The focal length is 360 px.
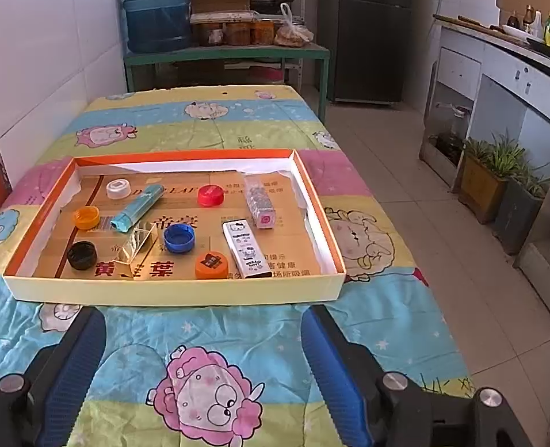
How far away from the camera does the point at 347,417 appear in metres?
0.078

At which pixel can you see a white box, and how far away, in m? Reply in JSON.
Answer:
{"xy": [247, 248], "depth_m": 0.329}

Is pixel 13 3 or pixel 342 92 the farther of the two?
pixel 342 92

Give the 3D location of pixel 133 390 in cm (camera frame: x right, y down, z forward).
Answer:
(-9.6, 12.0, 21.7)

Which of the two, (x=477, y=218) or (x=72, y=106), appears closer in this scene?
(x=72, y=106)

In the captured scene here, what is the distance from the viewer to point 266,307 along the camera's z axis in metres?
0.292

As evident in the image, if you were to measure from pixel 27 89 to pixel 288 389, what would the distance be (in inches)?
22.84

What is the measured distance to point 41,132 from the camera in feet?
1.666

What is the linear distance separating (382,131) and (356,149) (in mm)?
372

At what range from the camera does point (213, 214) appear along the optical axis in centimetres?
38.4

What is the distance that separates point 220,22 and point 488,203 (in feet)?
4.262

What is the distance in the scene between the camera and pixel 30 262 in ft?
0.941

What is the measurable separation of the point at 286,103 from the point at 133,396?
0.647 m

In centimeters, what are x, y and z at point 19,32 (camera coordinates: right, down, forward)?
(-39.5, -31.6, 39.7)

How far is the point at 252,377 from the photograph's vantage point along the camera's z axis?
239mm

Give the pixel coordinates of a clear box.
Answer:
(260, 199)

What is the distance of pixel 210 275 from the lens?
300mm

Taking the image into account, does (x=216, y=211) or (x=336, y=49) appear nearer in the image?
(x=216, y=211)

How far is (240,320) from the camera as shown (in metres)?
0.278
